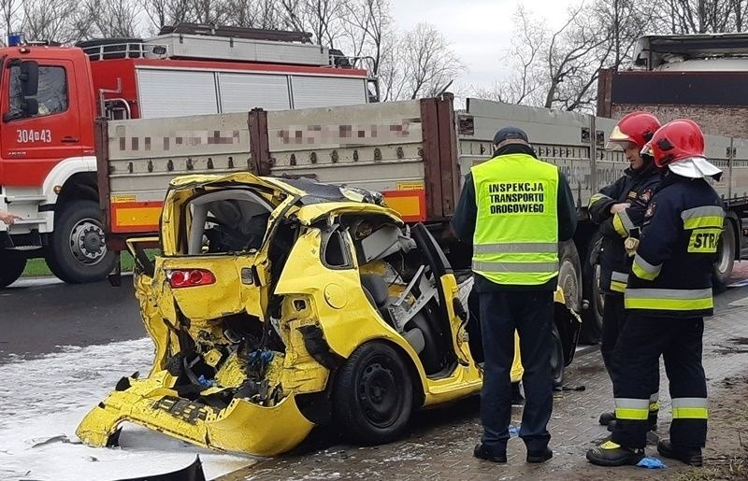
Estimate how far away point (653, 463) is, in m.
5.539
